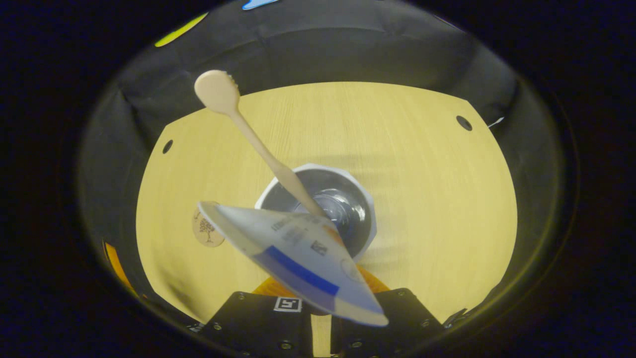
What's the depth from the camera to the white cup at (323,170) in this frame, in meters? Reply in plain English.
Estimated at 0.107 m.
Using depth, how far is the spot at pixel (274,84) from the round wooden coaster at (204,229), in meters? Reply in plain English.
It's about 0.460 m.
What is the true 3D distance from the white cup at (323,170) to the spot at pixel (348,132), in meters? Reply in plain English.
About 0.199 m.
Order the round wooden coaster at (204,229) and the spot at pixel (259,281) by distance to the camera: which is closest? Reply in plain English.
The nearer one is the spot at pixel (259,281).
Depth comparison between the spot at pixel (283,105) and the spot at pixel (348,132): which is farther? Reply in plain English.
The spot at pixel (283,105) is the more distant one.
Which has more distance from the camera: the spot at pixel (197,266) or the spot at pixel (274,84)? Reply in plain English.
The spot at pixel (274,84) is deeper.
